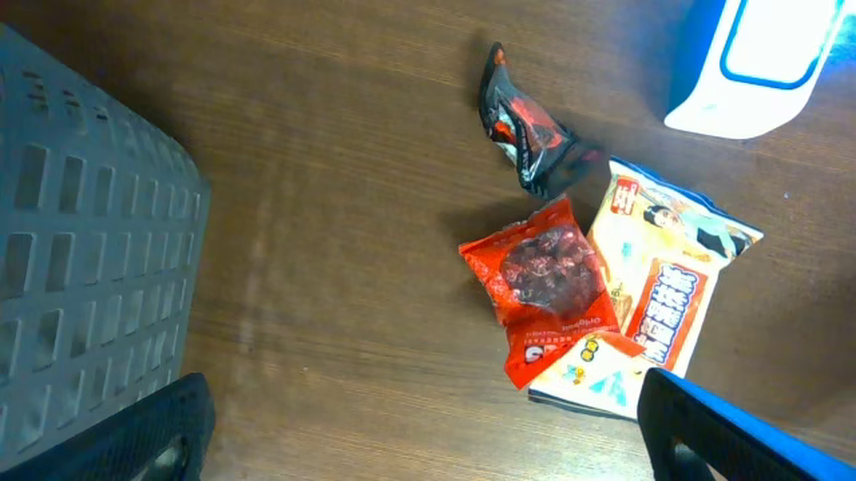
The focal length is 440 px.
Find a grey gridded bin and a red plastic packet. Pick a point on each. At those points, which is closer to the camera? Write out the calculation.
Grey gridded bin: pixel (104, 193), depth ≈ 22.3 cm
Red plastic packet: pixel (532, 262), depth ≈ 35.5 cm
Depths: 22.3 < 35.5
Answer: grey gridded bin
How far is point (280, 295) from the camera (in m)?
0.389
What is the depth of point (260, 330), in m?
0.388
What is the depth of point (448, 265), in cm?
39.3
